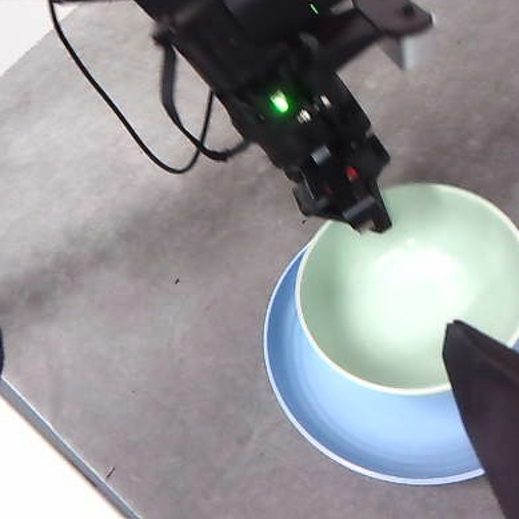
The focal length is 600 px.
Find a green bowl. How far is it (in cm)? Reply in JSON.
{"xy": [379, 298], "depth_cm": 41.9}
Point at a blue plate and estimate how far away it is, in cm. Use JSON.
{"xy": [391, 438], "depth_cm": 38.2}
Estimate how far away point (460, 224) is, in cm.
39.3
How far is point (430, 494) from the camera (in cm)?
36.1
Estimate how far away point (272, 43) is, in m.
0.30
